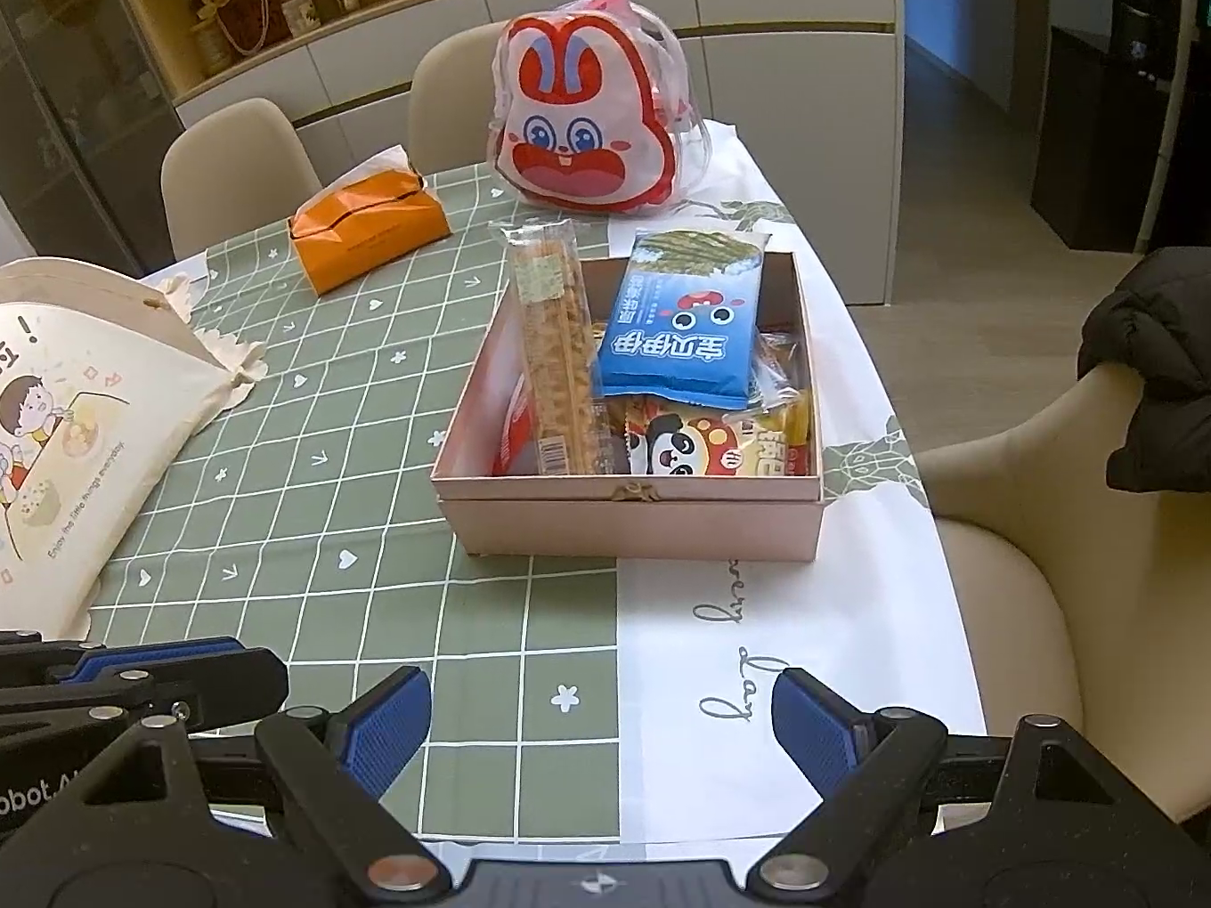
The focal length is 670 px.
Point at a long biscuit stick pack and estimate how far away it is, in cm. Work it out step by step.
Position in the image: (556, 347)
Opposite edges: (522, 356), (597, 345)
Span in the image = sqrt((597 - 522)^2 + (356 - 345)^2) = 76 px
Real span: about 4.1 cm
Depth = focal length * real span / span in the image = 670 * 4.1 / 76 = 36.1 cm
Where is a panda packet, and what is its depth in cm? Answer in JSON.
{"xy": [677, 445], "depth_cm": 35.2}
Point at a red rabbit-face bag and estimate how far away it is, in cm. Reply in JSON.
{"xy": [588, 120], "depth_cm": 51.5}
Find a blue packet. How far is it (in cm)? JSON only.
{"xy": [681, 325], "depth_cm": 37.0}
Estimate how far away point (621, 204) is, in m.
0.572
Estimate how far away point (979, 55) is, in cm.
221.0
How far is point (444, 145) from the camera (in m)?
1.050
